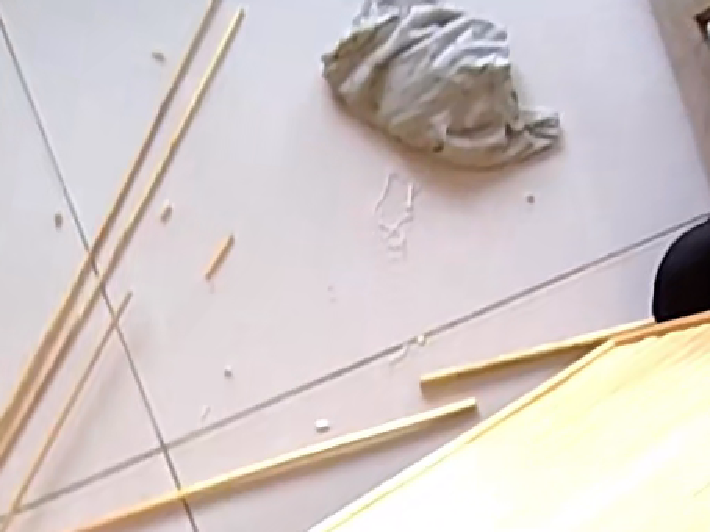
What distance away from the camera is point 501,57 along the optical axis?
74.0 cm

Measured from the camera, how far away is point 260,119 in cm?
77.5

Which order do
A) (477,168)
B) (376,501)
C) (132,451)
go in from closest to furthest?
(376,501), (132,451), (477,168)

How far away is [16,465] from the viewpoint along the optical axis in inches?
26.90

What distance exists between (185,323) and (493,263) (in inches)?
9.88

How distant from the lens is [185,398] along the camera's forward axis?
701 mm

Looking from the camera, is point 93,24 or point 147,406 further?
point 93,24

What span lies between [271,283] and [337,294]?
5.3 cm

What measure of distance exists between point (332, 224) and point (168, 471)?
0.23 meters

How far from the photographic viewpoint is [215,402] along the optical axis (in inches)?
27.62

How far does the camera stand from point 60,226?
0.74 meters

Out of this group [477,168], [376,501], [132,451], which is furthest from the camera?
[477,168]

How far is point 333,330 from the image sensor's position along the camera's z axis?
28.51 inches

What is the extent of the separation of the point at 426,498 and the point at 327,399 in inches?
5.89

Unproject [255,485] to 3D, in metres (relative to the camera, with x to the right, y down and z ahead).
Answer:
(-0.075, 0.166, 0.685)

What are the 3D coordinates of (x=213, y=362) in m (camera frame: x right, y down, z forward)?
(-0.110, 0.075, 0.711)

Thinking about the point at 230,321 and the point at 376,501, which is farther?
the point at 230,321

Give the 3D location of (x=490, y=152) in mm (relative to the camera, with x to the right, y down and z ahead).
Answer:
(110, -92, 757)

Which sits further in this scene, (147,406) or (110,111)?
(110,111)

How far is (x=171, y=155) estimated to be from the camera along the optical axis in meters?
0.77

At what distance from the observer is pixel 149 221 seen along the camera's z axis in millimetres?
751

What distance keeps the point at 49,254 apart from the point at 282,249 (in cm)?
18.9

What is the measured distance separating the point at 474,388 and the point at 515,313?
0.236 feet
